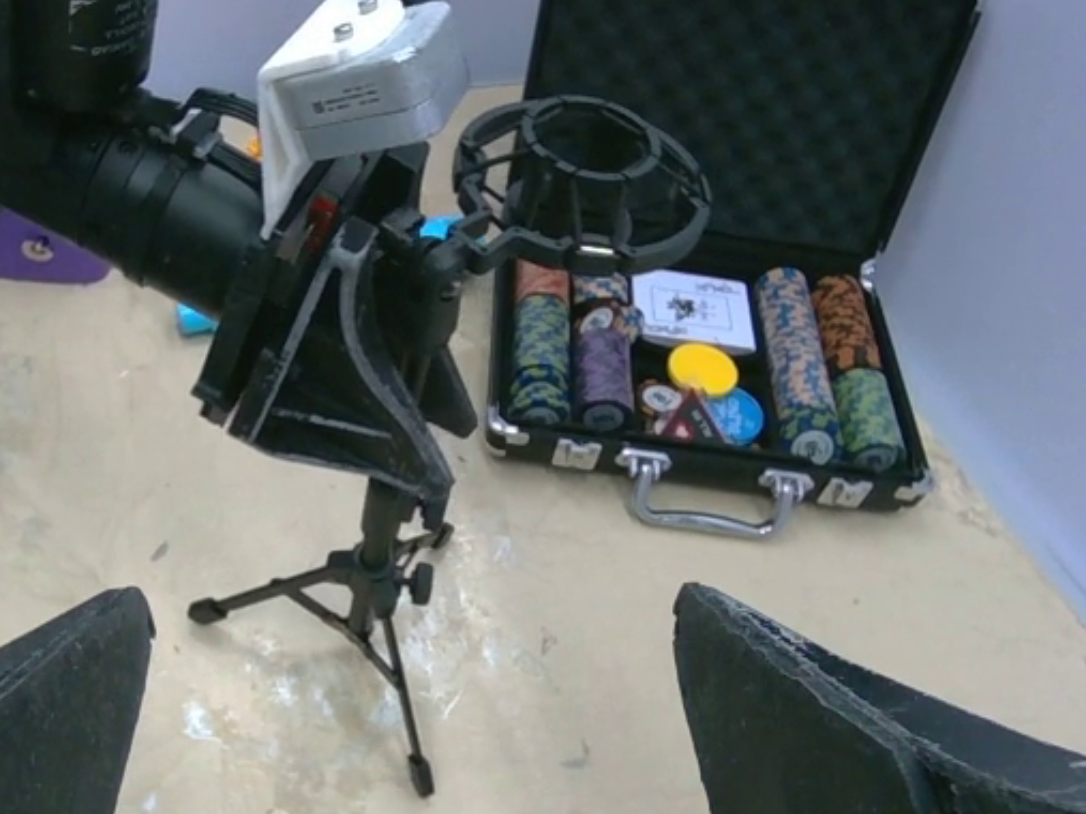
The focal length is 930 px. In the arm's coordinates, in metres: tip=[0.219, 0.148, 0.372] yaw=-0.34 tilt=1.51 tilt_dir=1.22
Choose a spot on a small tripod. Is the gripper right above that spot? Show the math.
Small tripod: pixel (365, 568)
Going straight down, the gripper lands: below the picture
Error right in the picture ≈ 0.005 m
Error up in the picture ≈ 0.192 m
Picture right, in the arm's axes = (cos(yaw), sin(yaw)) = (cos(-0.34), sin(-0.34)) = (0.943, -0.333)
Picture up, in the arm's axes = (-sin(yaw), cos(yaw)) = (0.333, 0.943)
Move = error right · picture right + error up · picture up = 0.005 · (0.943, -0.333) + 0.192 · (0.333, 0.943) = (0.069, 0.179) m
New position = tip + move = (0.219, 0.148) + (0.069, 0.179) = (0.288, 0.327) m
Distance to move = √(0.069² + 0.179²) = 0.192 m
Lined up (within 0.02 m)? 0.192 ≥ 0.02, so no
